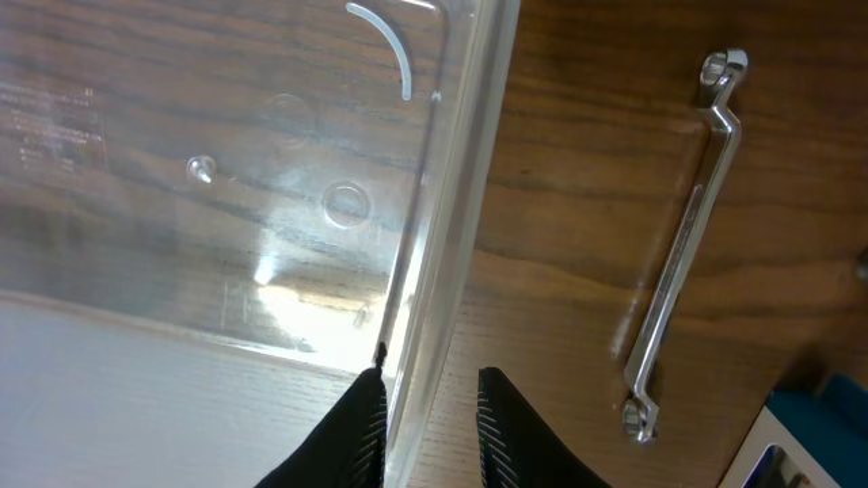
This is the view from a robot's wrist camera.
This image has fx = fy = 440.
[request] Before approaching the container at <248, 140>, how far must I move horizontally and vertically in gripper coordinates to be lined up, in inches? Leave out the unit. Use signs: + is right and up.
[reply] -2.9, 1.4
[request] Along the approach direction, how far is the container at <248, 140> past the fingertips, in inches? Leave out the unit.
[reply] 4.1
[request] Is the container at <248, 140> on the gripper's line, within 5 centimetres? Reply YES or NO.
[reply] NO
